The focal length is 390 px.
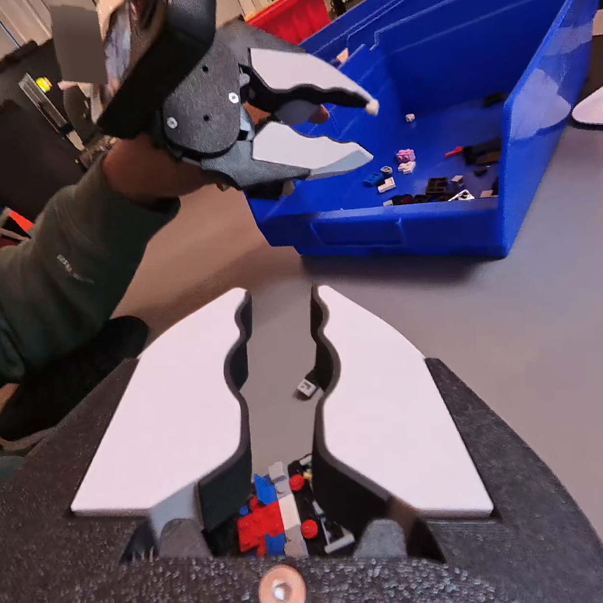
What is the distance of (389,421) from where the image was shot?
78 mm

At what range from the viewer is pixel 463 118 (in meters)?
0.441

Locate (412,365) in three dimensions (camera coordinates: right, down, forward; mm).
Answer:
(26, 15, 94)

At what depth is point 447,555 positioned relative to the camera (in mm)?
57

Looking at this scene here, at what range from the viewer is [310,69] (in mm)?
269

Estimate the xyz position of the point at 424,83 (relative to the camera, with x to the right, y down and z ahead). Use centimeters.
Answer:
(14.1, -25.2, 47.5)

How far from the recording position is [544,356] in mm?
207

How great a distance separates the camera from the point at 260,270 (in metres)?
0.403

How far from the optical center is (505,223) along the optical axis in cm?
23.9

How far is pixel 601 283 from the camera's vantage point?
0.225 m

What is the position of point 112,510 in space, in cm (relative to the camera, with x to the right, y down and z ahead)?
(-3.0, 3.4, 6.0)

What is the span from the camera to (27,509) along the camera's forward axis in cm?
5.9

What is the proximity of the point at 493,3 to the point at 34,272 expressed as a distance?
19.60 inches
